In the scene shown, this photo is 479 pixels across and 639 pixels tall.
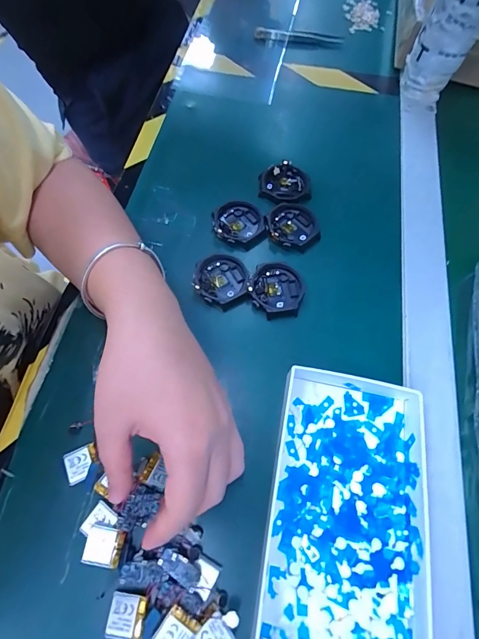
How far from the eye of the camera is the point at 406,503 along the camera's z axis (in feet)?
0.85

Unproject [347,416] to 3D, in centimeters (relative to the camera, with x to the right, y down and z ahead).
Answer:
(8.5, 7.5, 28.6)

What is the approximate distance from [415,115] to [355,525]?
0.47 m

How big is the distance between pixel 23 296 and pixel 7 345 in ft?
0.12

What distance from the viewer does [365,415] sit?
0.935 feet

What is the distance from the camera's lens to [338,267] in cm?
63.0

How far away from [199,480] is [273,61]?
22.65 inches

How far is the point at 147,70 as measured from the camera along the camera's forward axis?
603 millimetres

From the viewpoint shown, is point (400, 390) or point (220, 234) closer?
point (400, 390)

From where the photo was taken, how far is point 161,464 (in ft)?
0.84

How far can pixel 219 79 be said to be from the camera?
46.6cm

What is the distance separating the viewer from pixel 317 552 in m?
0.25

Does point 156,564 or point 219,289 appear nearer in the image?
point 156,564

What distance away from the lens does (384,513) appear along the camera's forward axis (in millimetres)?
256

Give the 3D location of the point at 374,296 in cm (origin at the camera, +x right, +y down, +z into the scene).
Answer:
(23.6, -4.3, 62.4)

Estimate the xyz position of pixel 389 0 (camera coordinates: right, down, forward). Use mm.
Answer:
(236, -505, 532)

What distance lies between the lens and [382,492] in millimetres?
261

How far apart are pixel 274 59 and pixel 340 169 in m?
0.19

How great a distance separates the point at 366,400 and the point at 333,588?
12.6 centimetres

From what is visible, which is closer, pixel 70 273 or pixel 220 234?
pixel 70 273

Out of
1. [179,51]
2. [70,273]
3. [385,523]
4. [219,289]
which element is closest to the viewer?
[385,523]

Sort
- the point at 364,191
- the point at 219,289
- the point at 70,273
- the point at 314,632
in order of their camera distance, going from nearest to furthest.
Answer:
the point at 314,632 → the point at 70,273 → the point at 219,289 → the point at 364,191

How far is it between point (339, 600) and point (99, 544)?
0.519 ft
